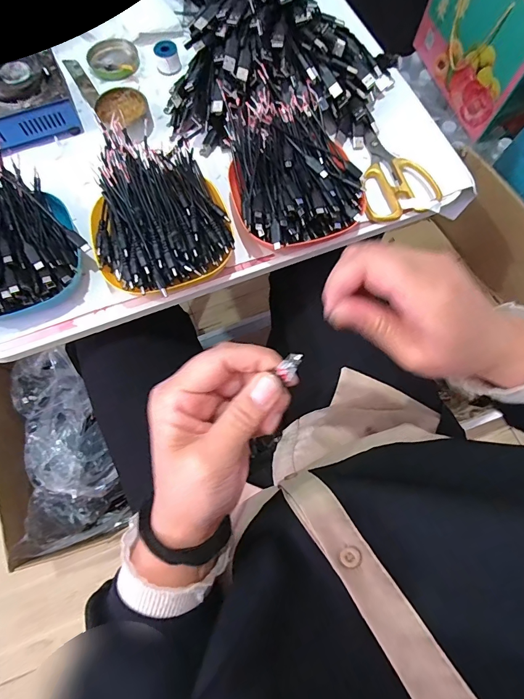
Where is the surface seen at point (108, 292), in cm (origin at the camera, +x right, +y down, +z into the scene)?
(-16.3, -6.0, 39.3)

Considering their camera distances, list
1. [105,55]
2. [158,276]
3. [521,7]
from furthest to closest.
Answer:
1. [521,7]
2. [105,55]
3. [158,276]

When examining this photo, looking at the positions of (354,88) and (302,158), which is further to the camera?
(354,88)

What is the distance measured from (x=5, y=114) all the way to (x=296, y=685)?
57.2 centimetres

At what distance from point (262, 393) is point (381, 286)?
88mm

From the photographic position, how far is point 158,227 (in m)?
0.362

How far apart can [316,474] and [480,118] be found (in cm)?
88.4

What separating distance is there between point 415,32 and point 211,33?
2.278 ft

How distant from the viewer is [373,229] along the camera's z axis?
16.52 inches

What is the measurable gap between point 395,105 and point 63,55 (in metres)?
0.449

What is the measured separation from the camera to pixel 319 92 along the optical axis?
41.2cm

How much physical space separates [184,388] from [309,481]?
0.406 feet

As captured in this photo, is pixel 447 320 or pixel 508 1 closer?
pixel 447 320

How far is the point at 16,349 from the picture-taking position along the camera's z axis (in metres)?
0.375

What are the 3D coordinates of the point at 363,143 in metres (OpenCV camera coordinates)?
(0.124, -0.251, 0.453)

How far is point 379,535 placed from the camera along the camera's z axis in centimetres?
21.7

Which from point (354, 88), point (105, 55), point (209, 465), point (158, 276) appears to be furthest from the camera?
point (105, 55)

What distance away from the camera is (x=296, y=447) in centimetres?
38.0

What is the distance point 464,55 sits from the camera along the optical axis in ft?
2.545

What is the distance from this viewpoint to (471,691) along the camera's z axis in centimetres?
16.0

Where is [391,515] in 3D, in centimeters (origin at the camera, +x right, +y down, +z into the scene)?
(7.8, 9.9, 22.3)

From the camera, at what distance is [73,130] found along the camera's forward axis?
458 millimetres

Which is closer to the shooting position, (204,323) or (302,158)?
(302,158)
